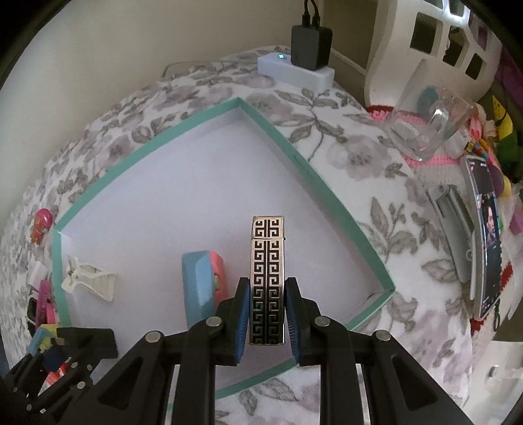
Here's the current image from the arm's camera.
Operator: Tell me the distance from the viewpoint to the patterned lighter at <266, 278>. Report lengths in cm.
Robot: 11.4 centimeters
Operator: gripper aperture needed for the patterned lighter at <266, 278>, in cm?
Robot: 1.9 centimeters
